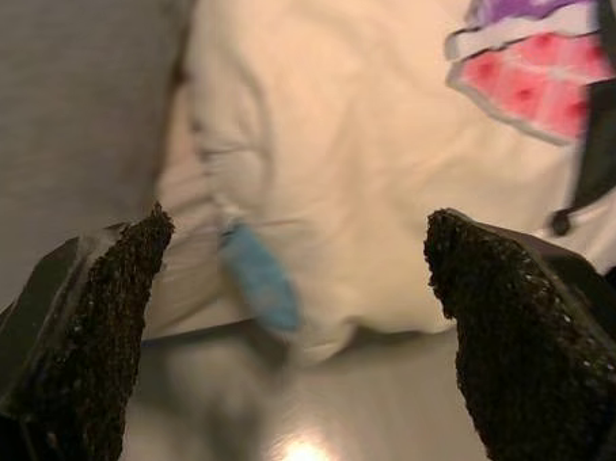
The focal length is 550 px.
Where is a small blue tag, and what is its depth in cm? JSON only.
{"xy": [258, 278], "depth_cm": 32.0}
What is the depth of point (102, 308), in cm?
7.9
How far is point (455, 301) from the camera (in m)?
0.101
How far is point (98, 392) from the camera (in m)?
0.076
